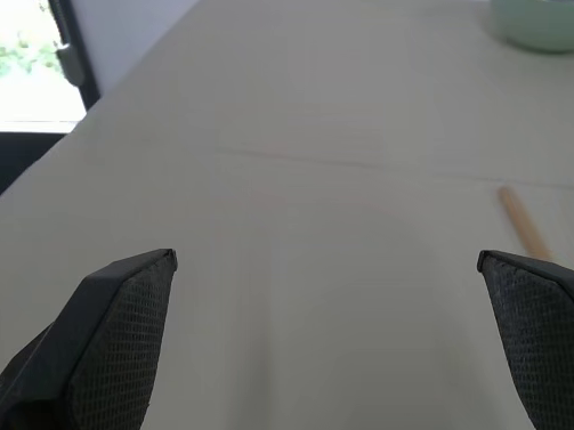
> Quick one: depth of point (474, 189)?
around 28.9 centimetres
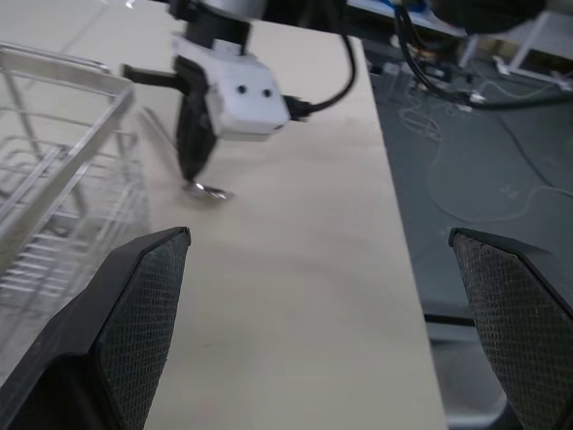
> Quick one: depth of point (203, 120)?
around 28.3 centimetres
